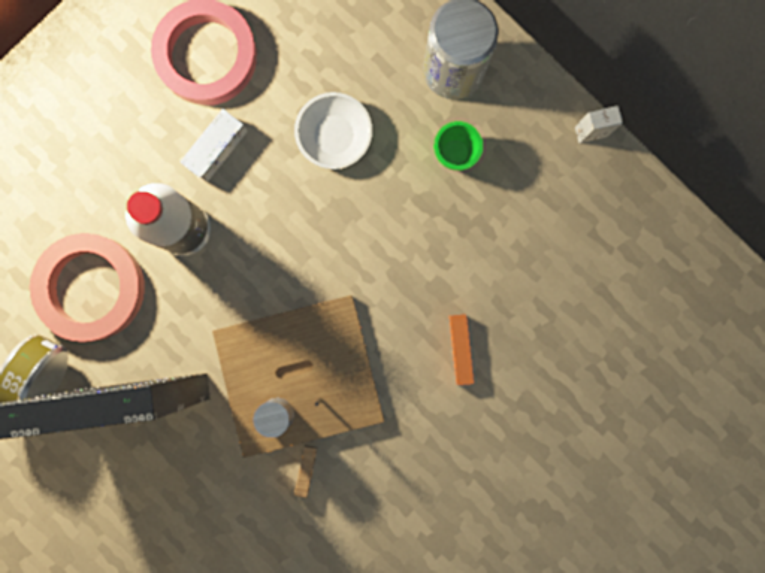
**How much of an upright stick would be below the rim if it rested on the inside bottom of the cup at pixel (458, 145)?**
3.5 centimeters.

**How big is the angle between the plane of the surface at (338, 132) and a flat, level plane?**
0 degrees.

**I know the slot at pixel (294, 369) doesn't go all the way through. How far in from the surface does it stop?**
0.7 centimeters.

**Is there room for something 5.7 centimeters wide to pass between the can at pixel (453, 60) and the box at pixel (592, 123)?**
Yep.

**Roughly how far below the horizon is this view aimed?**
87 degrees.

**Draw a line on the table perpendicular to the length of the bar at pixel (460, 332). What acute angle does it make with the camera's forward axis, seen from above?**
84 degrees.

